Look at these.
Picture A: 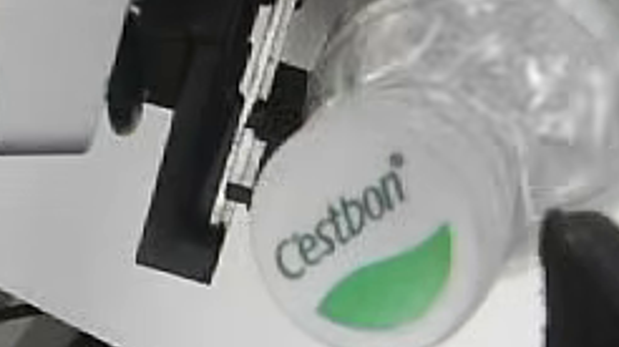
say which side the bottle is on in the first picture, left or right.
Right
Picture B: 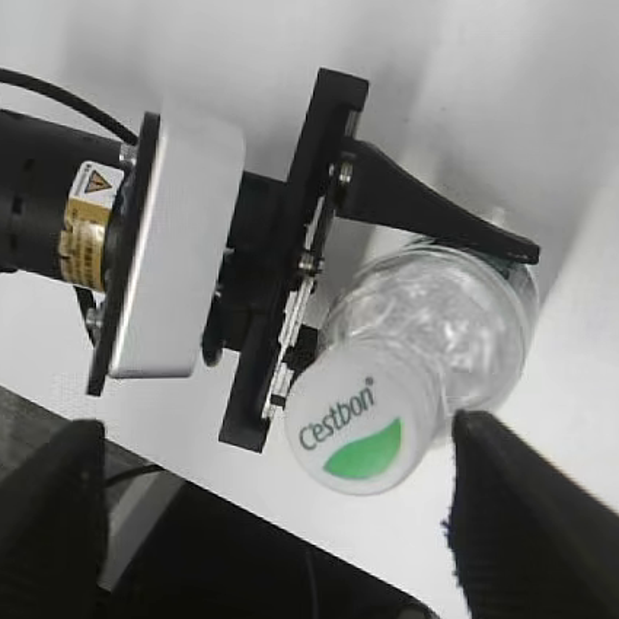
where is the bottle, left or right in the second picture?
Right
